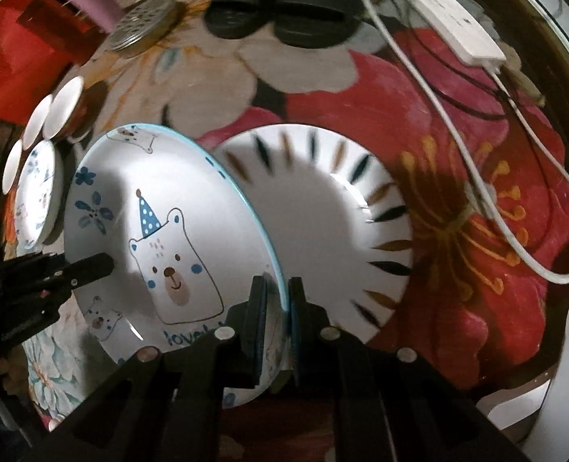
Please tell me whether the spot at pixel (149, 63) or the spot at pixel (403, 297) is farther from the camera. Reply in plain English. The spot at pixel (149, 63) lies farther out.
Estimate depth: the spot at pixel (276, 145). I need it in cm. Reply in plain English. 18.7 cm or so.
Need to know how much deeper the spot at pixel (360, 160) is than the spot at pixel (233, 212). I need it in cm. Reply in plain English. Looks like 5.9 cm.
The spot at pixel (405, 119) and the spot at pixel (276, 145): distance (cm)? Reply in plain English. My estimate is 13.5 cm.
